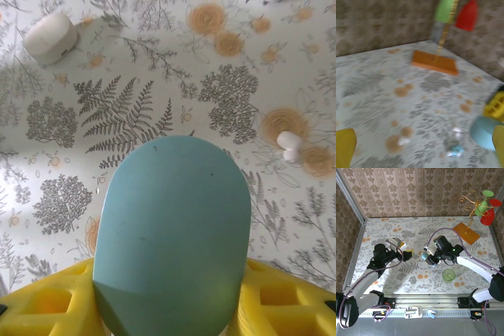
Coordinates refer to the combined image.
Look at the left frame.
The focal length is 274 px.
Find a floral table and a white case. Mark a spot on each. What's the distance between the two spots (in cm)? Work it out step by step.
Floral table: at (165, 84), depth ≈ 28.6 cm
White case: at (50, 33), depth ≈ 29.6 cm
Offset in the image plane ≈ 13.9 cm
Depth offset = 29.6 - 28.6 = 1.0 cm
Total distance = √(offset in the image plane² + depth offset²) = √(13.9² + 1.0²) = 13.9 cm
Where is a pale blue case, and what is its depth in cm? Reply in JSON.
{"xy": [173, 223], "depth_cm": 6.8}
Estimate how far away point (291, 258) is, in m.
0.227
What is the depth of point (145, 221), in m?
0.069
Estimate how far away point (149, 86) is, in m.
0.288
